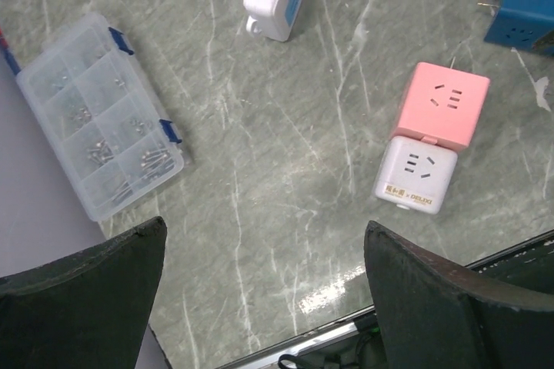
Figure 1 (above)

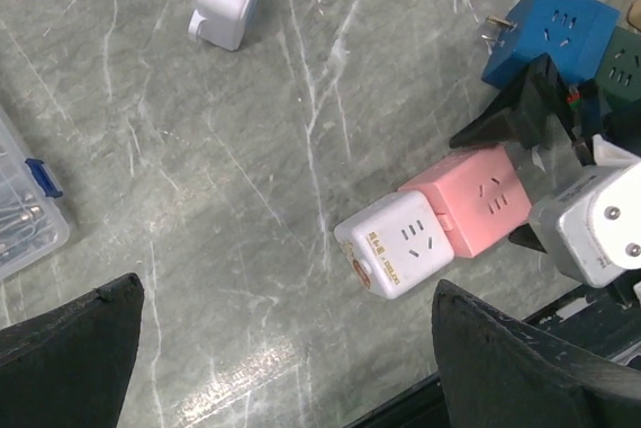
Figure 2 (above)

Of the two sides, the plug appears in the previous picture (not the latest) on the right.
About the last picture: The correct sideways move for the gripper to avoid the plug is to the left.
